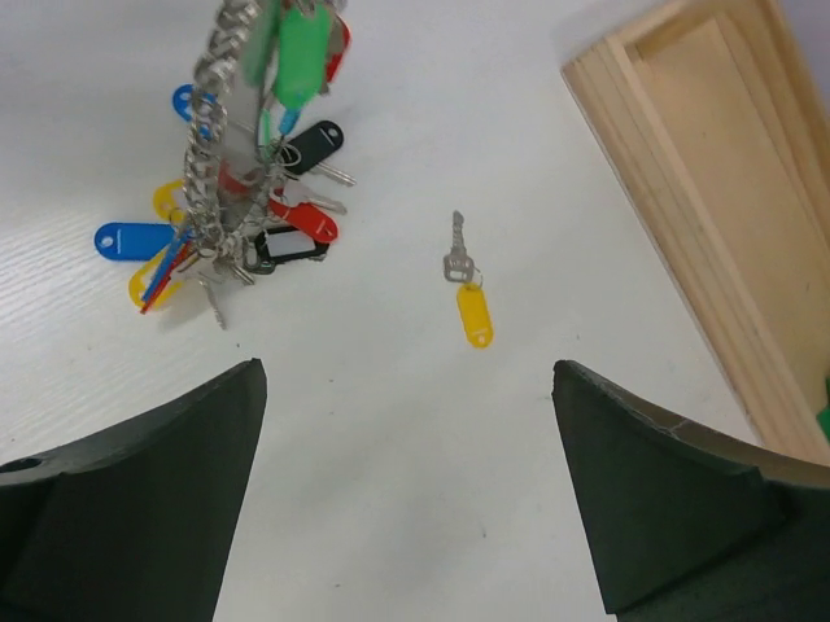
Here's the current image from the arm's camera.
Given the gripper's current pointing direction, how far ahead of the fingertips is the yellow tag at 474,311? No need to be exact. About 15 cm
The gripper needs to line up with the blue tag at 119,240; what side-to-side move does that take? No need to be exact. 16 cm to the left
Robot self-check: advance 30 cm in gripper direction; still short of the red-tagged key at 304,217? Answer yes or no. No
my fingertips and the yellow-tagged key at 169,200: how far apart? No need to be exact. About 22 cm
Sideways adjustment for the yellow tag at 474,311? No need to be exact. 5 cm to the right
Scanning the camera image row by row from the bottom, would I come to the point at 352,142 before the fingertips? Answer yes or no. No
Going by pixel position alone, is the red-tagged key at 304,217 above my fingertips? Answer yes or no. Yes
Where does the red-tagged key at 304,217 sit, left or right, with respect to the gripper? Left
